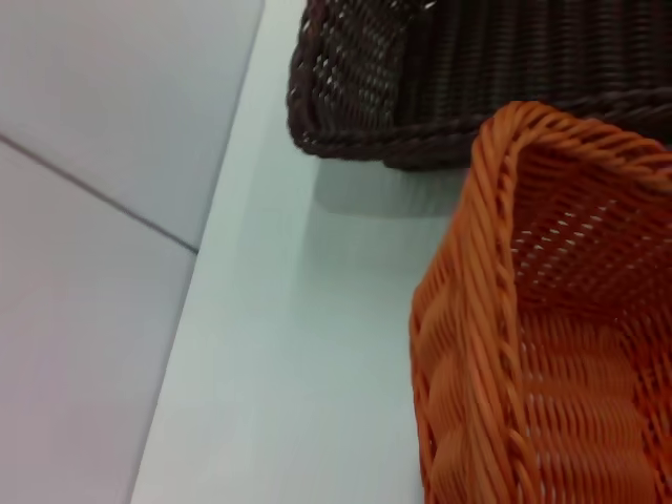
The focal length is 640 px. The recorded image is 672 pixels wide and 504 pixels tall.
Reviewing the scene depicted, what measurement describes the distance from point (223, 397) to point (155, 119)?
0.213 m

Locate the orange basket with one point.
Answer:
(557, 348)

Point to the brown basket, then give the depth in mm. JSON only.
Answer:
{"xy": [441, 74], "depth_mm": 425}

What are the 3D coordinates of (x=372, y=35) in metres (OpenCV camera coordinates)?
(0.029, -0.149, 0.437)

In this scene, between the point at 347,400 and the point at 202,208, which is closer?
the point at 347,400

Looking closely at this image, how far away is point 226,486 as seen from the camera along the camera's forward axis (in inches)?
16.74

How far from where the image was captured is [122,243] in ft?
1.496

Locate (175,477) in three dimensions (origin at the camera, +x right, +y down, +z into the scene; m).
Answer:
(-0.108, 0.158, 0.457)

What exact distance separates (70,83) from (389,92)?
0.689 feet

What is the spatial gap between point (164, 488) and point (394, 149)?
294mm

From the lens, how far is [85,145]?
16.96 inches

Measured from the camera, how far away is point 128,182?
46.2 cm

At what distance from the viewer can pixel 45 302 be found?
403 millimetres

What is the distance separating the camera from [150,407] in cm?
48.2

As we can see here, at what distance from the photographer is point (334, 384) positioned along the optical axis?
40.7 centimetres

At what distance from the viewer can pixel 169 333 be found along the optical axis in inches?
19.61

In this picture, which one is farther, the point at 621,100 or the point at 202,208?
the point at 202,208

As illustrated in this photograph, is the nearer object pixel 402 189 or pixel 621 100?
pixel 621 100

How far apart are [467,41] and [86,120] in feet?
0.847
